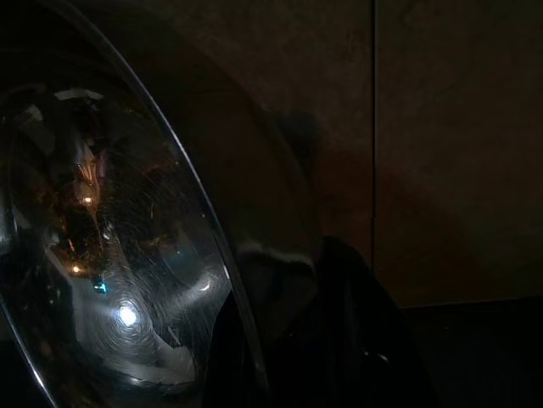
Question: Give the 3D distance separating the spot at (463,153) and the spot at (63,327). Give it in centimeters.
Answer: 25.2cm

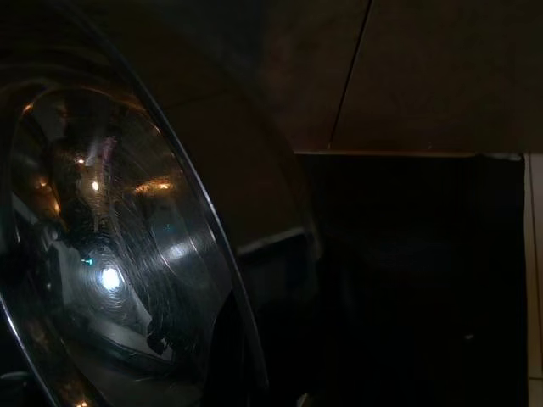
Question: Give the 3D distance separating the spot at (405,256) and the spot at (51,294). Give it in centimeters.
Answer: 51.4cm

